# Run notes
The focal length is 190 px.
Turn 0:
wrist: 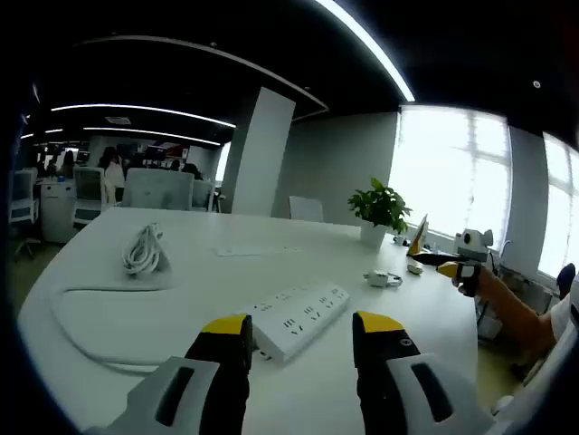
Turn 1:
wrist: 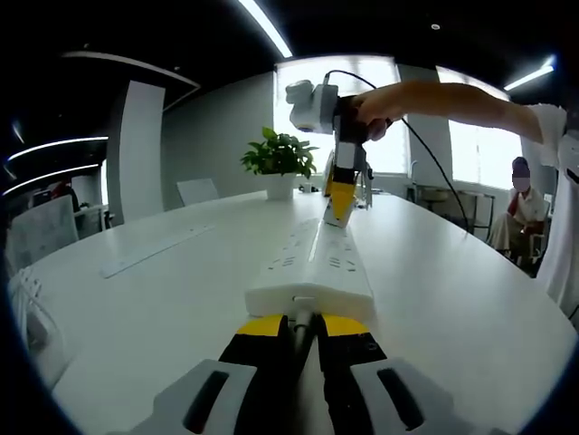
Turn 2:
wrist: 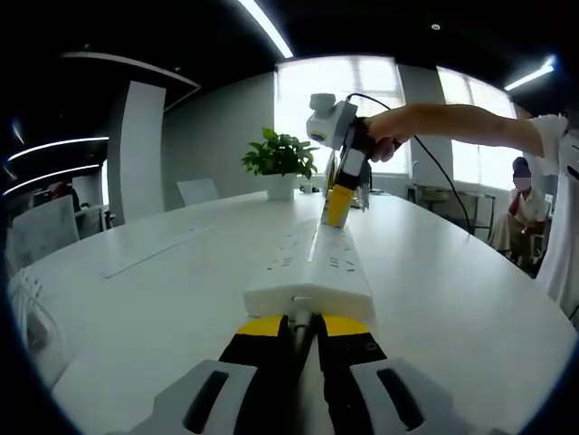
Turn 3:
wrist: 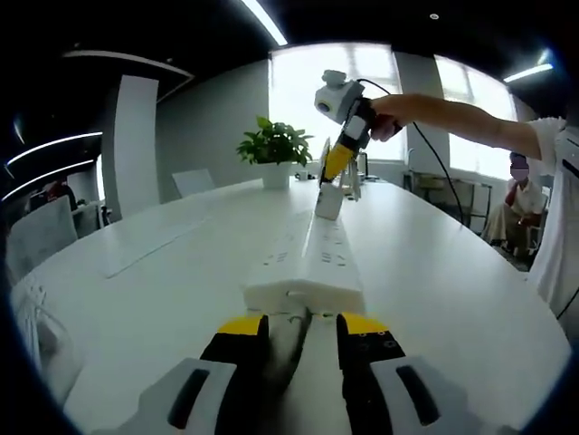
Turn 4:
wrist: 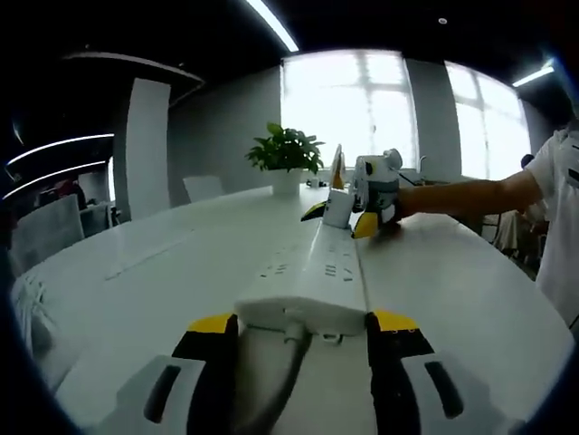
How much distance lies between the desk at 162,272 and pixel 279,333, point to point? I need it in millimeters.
182
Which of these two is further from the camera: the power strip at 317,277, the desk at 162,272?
desk
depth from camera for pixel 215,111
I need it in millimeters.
2467
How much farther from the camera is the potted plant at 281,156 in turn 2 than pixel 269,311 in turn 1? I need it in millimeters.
790
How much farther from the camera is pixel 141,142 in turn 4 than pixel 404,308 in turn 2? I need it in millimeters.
1681
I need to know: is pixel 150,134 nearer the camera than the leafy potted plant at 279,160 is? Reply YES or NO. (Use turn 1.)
NO.
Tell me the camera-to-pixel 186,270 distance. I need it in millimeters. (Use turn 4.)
206
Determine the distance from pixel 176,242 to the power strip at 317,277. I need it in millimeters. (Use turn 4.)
298
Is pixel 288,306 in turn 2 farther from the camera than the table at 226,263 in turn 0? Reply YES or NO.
NO.
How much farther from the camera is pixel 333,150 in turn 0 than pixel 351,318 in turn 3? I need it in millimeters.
2909
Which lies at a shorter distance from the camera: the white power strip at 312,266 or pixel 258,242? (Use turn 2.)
white power strip at 312,266
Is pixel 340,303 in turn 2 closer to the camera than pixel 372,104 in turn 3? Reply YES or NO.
YES.
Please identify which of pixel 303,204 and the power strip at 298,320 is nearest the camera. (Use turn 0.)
power strip at 298,320
